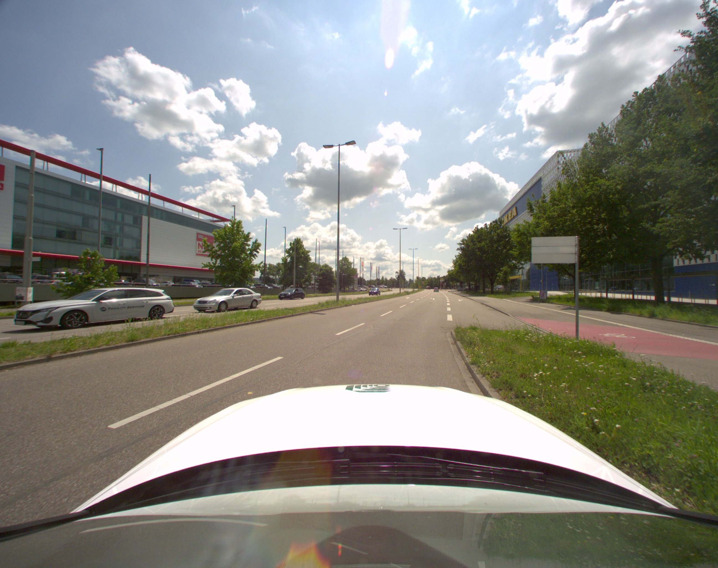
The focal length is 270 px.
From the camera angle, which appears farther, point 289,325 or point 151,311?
point 151,311

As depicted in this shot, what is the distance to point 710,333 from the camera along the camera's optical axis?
8952mm

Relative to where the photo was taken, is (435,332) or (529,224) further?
(529,224)

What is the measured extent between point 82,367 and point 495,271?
5534 cm

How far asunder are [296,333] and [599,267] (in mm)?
37147

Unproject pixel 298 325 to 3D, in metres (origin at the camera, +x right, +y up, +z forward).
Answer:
(-2.44, -1.60, 10.06)

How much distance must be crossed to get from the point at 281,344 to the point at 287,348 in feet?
1.77

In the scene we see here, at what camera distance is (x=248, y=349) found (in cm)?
615

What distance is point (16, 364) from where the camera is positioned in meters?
4.54

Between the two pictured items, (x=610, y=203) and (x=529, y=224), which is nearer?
(x=610, y=203)

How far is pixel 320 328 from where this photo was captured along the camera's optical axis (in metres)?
9.56

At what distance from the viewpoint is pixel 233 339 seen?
7.25 meters

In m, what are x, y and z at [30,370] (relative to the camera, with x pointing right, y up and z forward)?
(-5.54, -1.44, 4.47)

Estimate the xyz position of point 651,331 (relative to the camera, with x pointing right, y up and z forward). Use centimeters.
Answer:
(1006, -170, 940)

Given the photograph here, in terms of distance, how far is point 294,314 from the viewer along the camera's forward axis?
12.7 metres

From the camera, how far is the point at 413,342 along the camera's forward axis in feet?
24.6

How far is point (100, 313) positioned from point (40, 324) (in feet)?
4.98

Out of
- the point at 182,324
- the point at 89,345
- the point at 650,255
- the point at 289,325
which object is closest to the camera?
the point at 89,345

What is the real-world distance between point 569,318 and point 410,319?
8.41 m

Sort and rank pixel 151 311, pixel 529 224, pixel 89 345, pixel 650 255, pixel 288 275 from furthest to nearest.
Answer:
pixel 288 275
pixel 529 224
pixel 650 255
pixel 151 311
pixel 89 345

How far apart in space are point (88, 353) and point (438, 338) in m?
8.44

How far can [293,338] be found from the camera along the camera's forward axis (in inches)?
299

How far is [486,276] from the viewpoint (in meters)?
64.2
